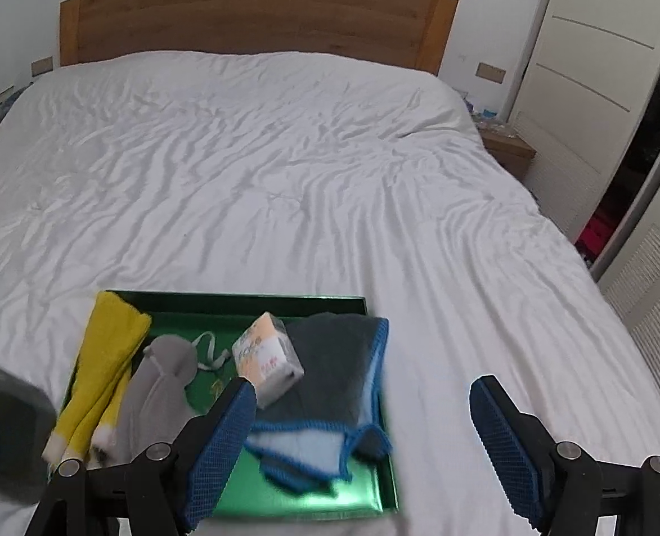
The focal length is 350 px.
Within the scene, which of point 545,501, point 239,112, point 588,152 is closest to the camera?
point 545,501

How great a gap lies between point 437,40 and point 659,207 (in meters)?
1.12

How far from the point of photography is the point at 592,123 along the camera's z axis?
1070 millimetres

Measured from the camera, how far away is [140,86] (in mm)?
900

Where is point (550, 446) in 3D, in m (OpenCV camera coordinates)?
(0.053, 0.043, 0.066)

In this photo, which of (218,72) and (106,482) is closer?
(106,482)

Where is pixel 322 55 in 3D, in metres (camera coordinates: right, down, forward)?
(-0.041, -0.736, 1.069)

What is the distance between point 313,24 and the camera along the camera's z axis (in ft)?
4.09

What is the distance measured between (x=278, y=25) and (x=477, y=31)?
90.6cm

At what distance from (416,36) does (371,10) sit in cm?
22.5

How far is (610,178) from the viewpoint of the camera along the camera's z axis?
1012mm

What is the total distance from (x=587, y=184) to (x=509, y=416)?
1.48 metres

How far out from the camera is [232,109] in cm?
82.4

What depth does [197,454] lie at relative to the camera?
0.07 metres

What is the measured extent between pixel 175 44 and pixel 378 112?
1088 mm

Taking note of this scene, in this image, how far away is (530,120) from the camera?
1.42 metres

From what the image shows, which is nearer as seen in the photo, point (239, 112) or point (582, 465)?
point (582, 465)

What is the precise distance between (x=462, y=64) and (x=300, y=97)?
986 millimetres

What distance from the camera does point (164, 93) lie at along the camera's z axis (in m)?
0.88

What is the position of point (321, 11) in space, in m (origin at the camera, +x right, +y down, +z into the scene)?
(-0.061, -1.087, 1.213)

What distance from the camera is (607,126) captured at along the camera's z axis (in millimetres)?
993

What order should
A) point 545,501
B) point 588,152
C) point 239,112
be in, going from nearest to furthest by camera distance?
1. point 545,501
2. point 239,112
3. point 588,152

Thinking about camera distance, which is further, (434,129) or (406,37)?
(406,37)
